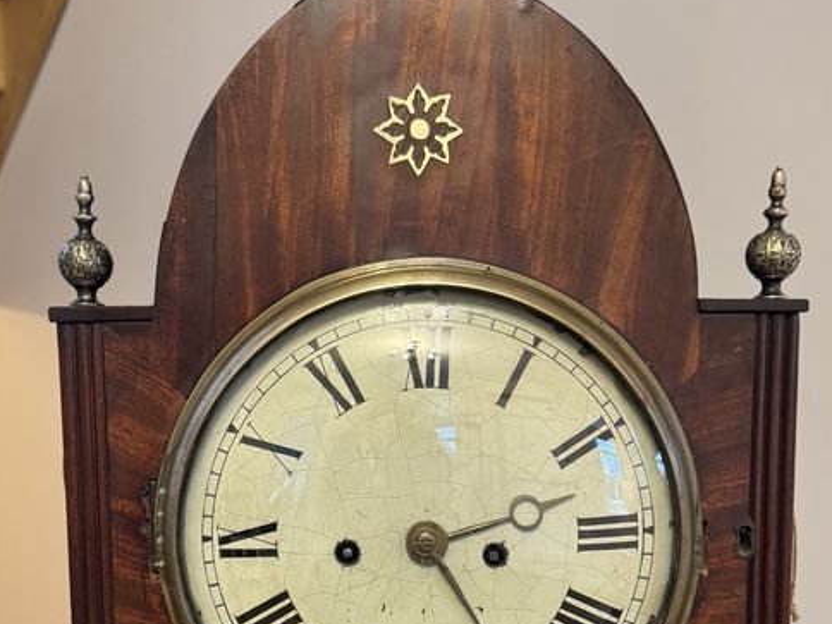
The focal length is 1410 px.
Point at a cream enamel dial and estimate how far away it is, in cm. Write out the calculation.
Position in the image: (427, 530)
Opposite edges: (164, 499), (695, 556)
Span in the image = sqrt((695 - 164)**2 + (556 - 499)**2) = 534 px
True span ~ 20.9 cm
Depth = focal length * true span / span in the image = 1410 * 20.9 / 534 = 55.2 cm
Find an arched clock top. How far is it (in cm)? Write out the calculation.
Position in the image: (430, 160)
Opposite edges: (193, 140), (678, 186)
Span in the image = sqrt((678 - 193)**2 + (186 - 140)**2) = 487 px
True span ~ 18.9 cm
Depth = focal length * true span / span in the image = 1410 * 18.9 / 487 = 54.7 cm
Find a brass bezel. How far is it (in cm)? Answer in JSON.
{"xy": [535, 305], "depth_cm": 54.0}
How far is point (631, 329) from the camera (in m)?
0.548
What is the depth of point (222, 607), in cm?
55.4
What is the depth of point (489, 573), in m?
0.551
